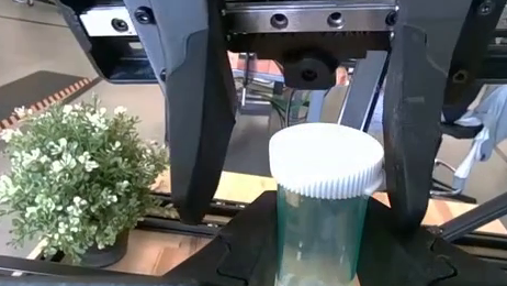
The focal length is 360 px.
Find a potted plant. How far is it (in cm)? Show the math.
Pixel: (67, 184)
Edges: (58, 250), (103, 107)
Size in pixels = sqrt((103 - 58)^2 + (250 - 107)^2) = 150 px
True size: about 15.3 cm
Depth = focal length * true size / size in pixels = 360 * 15.3 / 150 = 36.7 cm
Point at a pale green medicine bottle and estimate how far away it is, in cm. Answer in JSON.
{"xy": [320, 234], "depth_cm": 8.6}
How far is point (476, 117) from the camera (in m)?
1.386
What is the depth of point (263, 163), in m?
2.204
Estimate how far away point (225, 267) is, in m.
0.061
